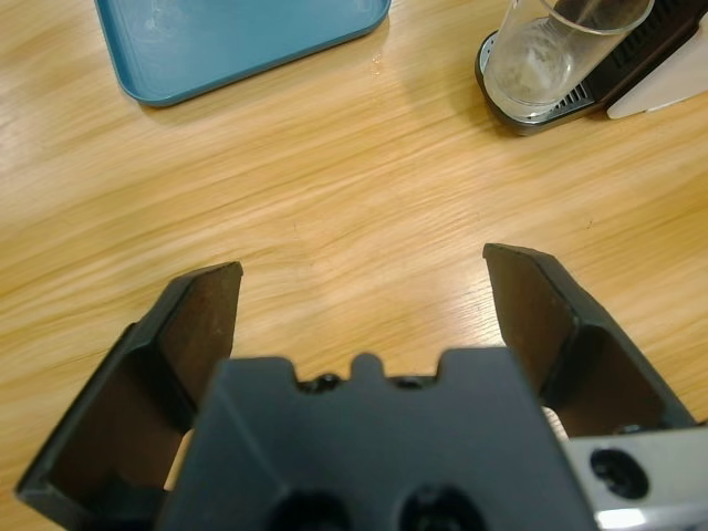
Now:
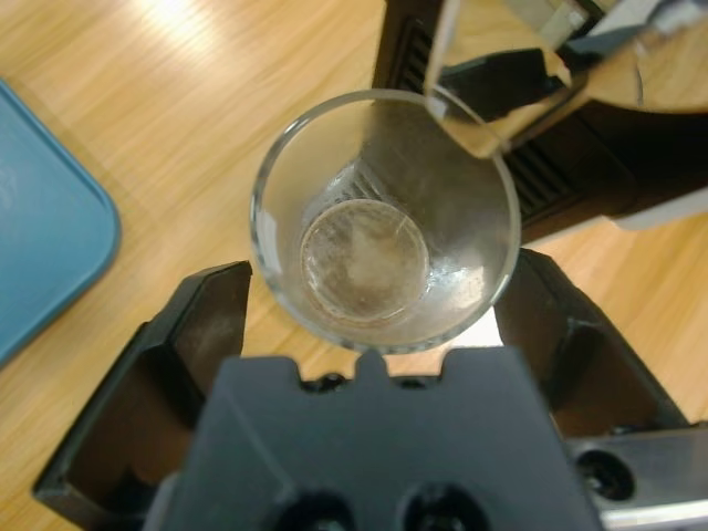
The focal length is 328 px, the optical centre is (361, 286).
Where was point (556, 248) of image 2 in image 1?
[660, 137]
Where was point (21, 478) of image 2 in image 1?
[275, 126]
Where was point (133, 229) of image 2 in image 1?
[390, 18]
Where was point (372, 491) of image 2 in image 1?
on the gripper
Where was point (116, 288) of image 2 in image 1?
[369, 46]
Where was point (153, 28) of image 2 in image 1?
out of view
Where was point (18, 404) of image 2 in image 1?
[291, 86]
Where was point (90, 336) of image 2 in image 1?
[344, 67]
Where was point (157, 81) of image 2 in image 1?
out of view
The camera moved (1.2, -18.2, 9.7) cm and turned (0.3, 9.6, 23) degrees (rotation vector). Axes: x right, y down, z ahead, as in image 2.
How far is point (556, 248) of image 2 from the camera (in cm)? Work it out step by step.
Match in image 1: (660, 137)
Lens distortion: small
Without the rotation = (660, 137) rotated by (-0.3, -9.6, -23) degrees = (504, 71)
Shift in y = 71 − 248 = -177 px
Pixels from centre = 71 − 286 = -215 px
Depth = (focal length × move down − pixels from centre × move ahead) / shift = (328 × (-18.2) − (-215) × 9.7) / (-177) = (-5969.6 − (-2085.5)) / (-177) = -3884.1 / (-177) = 21.9 cm
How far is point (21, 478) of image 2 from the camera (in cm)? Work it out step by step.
Match in image 1: (275, 126)
Lens distortion: too large to triangulate
Depth ≈ 15.7 cm
